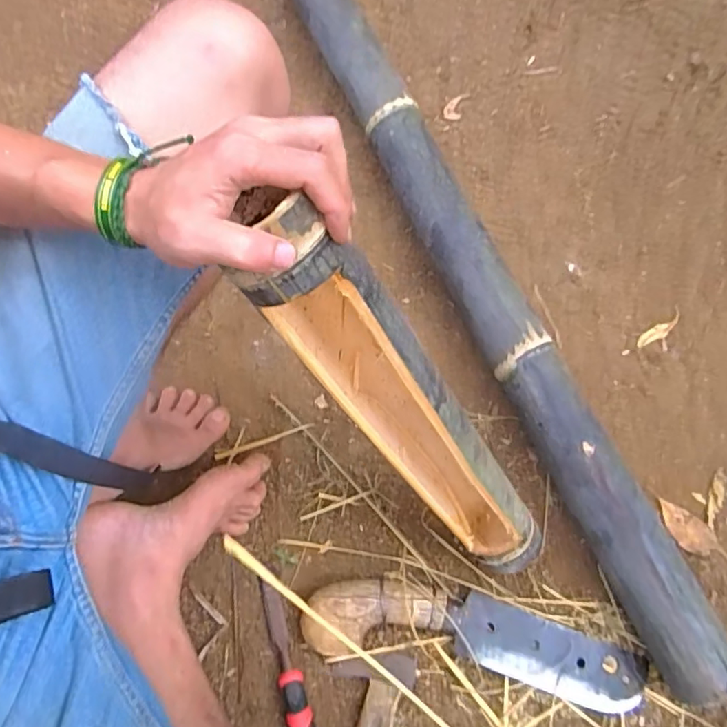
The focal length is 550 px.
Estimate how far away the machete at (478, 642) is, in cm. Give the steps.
Opposite edges: (301, 618), (640, 670)
True span: about 37.2 cm
Apparent span = sqrt((640 - 301)^2 + (670 - 618)^2) = 343 px
Distance = focal length * true span / apparent span = 550 * 37.2 / 343 = 59.7 cm
